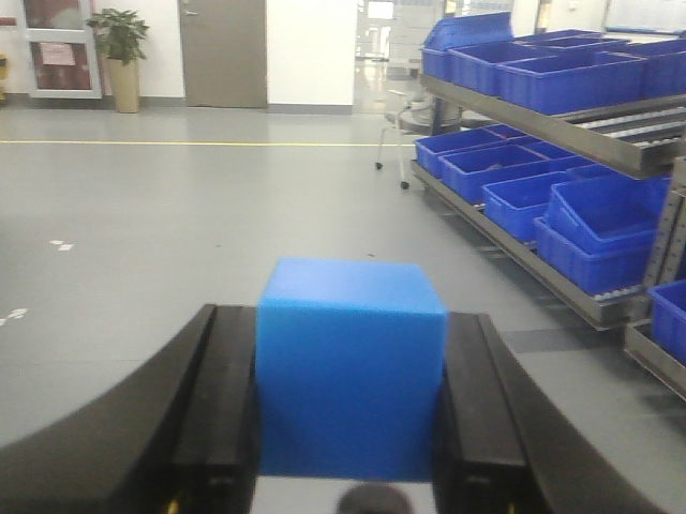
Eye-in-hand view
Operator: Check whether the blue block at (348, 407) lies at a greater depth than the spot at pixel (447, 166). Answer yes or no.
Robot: No.
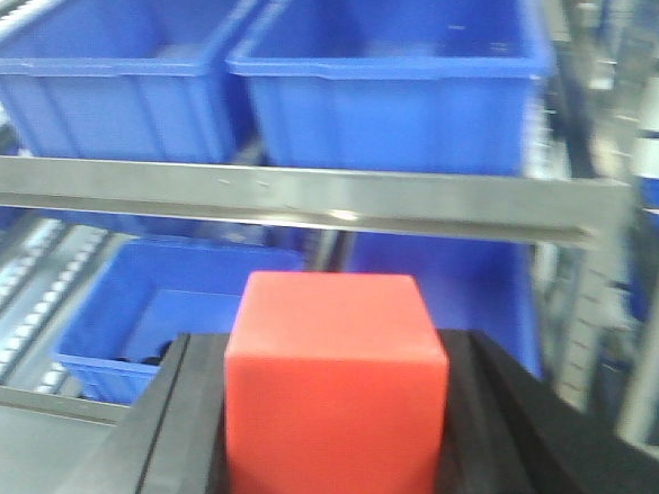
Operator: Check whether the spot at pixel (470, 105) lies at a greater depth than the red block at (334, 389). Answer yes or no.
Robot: Yes.
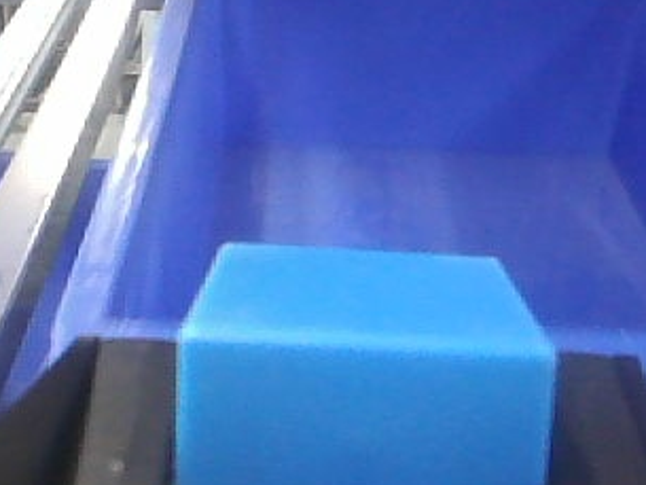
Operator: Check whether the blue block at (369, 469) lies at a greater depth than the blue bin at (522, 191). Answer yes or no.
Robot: No.
